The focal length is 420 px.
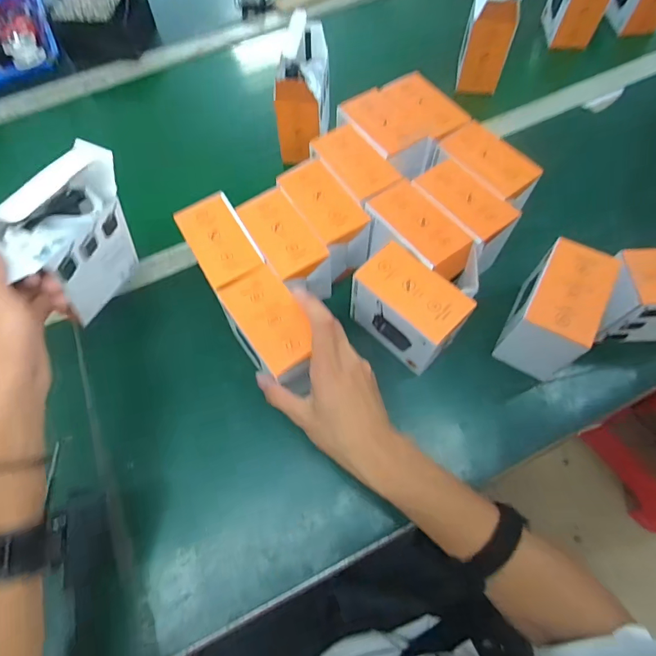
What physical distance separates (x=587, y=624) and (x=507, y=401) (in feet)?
0.666

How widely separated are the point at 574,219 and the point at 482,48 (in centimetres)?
30.1

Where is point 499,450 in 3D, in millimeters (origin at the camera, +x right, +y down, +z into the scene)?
(182, 129, 455)

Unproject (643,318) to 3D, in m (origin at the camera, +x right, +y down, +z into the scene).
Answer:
(0.325, -0.011, 0.442)

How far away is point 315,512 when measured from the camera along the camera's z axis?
43.2 centimetres

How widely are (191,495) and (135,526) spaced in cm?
6.1

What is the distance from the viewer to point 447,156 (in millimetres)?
509

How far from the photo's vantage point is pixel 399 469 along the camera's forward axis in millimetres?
362

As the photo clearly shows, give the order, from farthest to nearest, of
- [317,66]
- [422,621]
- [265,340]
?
[317,66], [422,621], [265,340]

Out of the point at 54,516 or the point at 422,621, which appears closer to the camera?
the point at 54,516

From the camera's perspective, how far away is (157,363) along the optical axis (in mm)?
502

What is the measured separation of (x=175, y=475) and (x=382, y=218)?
1.180 feet

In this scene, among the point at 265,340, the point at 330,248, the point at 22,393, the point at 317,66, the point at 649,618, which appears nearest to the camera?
the point at 22,393

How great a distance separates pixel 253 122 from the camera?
769 mm

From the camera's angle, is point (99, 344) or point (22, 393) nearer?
point (22, 393)

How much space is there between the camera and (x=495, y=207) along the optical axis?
1.504 ft

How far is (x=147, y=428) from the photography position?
469mm

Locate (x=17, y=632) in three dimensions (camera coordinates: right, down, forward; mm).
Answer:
(-222, 217, 297)

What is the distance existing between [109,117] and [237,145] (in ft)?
0.749

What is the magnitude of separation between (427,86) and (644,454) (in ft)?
3.019

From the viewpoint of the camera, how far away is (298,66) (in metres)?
0.578

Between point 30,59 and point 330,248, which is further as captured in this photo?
point 30,59

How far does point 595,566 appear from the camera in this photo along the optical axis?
47.72 inches
